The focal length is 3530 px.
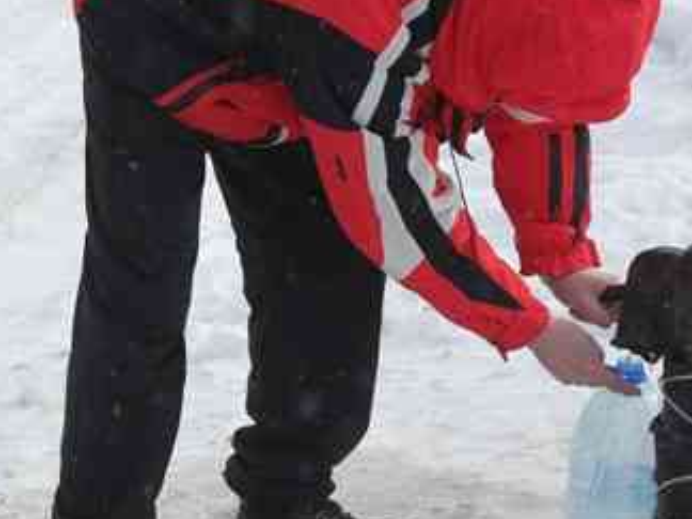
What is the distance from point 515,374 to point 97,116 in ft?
10.4

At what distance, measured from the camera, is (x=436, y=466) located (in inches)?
315

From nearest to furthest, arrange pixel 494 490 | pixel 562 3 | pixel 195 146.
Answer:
pixel 562 3 → pixel 195 146 → pixel 494 490

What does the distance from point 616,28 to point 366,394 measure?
1.72 metres

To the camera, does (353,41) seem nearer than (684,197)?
Yes

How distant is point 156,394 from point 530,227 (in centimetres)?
72

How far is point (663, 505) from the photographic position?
19.0 feet

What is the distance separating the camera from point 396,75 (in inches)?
204

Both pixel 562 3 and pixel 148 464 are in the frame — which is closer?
pixel 562 3

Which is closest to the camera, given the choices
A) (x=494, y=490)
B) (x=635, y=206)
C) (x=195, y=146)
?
(x=195, y=146)

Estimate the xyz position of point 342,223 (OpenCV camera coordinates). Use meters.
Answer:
(-0.01, -0.06, 5.53)

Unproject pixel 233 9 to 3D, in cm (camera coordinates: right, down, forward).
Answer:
(-17, -39, 544)

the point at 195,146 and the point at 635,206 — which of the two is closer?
the point at 195,146

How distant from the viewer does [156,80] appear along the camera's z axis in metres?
5.62

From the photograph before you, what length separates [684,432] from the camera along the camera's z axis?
18.6 feet

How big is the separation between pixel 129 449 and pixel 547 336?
875mm

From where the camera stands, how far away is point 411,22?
510cm

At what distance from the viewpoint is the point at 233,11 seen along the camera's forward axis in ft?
17.9

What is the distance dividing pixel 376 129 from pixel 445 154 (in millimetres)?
6457

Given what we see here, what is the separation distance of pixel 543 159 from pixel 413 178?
1.72ft

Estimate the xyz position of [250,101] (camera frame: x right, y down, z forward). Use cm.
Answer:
(-15, -25, 560)

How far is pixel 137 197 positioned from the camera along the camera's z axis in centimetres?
584

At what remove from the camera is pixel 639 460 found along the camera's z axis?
645 centimetres
